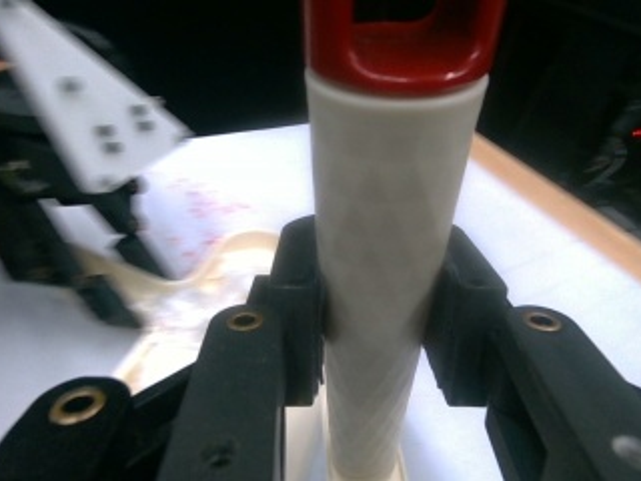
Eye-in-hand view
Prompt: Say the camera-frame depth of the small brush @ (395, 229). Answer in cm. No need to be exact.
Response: 7 cm

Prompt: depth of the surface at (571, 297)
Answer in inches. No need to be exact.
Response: 13 in

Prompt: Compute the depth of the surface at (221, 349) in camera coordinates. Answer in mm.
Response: 65 mm

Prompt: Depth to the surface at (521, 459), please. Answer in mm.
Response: 65 mm

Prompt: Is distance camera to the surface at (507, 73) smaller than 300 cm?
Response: Yes

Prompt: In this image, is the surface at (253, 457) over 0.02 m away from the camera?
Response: Yes

